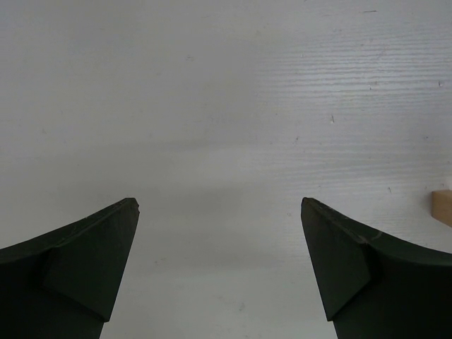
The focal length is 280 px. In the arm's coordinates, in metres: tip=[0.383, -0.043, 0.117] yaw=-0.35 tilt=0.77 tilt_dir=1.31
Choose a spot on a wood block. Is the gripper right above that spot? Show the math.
Wood block: pixel (441, 198)
Going straight down, the gripper lands at: (231, 177)
Error right in the picture ~ 0.176 m
Error up in the picture ~ -0.017 m
Picture right, in the arm's axes = (cos(yaw), sin(yaw)) = (cos(-0.35), sin(-0.35)) = (0.939, -0.343)
Picture up, in the arm's axes = (-sin(yaw), cos(yaw)) = (0.343, 0.939)
Move = error right * picture right + error up * picture up = 0.176 * (0.939, -0.343) + (-0.017) * (0.343, 0.939) = (0.159, -0.076) m
New position = tip + move = (0.383, -0.043) + (0.159, -0.076) = (0.542, -0.119) m
Distance to move = sqrt(0.159**2 + (-0.076)**2) = 0.176 m
Lined up (within 0.02 m)? 0.176 >= 0.02, so no
